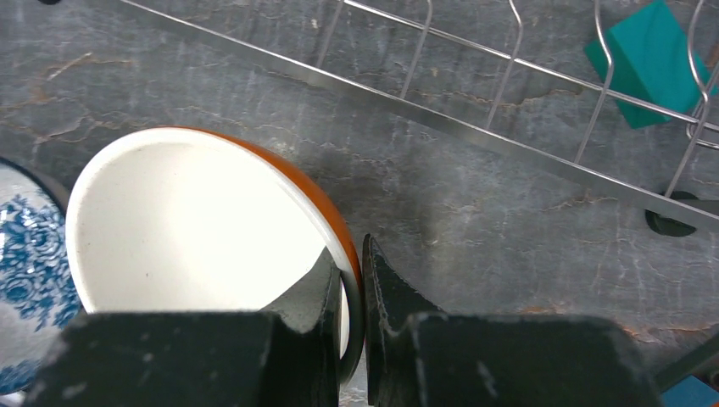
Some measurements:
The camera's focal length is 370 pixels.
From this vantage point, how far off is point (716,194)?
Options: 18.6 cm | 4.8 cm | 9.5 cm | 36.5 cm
18.6 cm
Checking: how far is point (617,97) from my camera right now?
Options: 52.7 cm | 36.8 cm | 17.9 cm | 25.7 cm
17.9 cm
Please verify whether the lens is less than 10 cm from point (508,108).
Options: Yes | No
No
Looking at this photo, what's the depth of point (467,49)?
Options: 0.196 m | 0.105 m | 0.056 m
0.196 m
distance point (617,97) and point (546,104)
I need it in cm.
3.1 cm
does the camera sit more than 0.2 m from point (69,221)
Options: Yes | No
No
